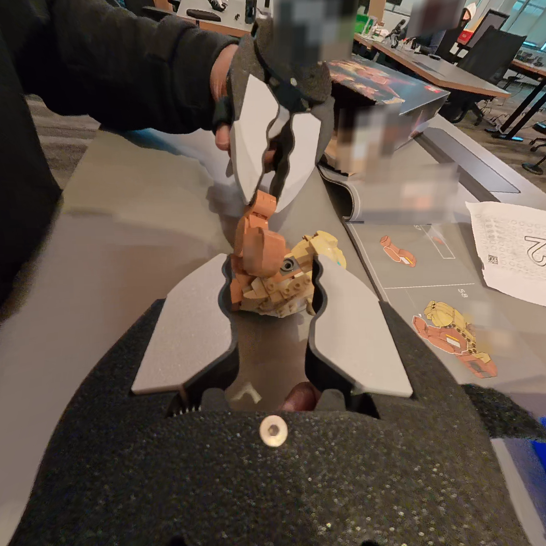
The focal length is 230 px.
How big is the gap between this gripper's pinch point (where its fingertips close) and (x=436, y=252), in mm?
232

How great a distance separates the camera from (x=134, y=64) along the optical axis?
0.796ft

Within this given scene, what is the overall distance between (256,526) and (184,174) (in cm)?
31.5

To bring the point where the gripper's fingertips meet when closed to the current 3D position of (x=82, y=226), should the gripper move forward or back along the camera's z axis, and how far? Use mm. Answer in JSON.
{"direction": "forward", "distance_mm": 68}

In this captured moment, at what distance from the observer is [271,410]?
15.1 centimetres

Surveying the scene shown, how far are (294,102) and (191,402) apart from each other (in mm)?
227

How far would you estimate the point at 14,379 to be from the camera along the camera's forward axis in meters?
0.138

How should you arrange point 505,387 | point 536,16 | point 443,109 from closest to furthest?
point 505,387
point 443,109
point 536,16

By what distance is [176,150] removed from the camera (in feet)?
1.027

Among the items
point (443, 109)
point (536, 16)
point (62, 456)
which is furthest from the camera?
point (536, 16)

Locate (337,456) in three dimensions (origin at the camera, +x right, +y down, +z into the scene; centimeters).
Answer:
(1.3, 3.7, 4.6)

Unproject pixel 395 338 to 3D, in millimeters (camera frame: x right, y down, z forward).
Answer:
(41, 22, 77)

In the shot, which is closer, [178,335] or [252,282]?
[178,335]

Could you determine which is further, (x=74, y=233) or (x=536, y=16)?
(x=536, y=16)

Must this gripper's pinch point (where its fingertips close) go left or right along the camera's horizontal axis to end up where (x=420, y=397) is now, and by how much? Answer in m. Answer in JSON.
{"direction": "right", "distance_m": 0.039}

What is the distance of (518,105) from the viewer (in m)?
4.138

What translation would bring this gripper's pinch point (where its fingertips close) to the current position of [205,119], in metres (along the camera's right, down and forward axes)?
(-0.077, -0.167, 0.119)

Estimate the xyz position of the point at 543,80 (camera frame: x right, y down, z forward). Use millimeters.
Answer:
(3474, -2469, 2944)

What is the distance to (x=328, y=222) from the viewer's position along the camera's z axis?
0.276 metres

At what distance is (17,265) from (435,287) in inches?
14.61

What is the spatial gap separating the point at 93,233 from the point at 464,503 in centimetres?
27.2

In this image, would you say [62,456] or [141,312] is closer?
[62,456]

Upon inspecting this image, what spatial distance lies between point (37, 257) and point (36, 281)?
2.4cm

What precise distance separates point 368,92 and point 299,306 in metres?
0.377

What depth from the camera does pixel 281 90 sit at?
0.187m

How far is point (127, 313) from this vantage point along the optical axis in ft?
0.567

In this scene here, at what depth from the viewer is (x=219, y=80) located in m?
0.209
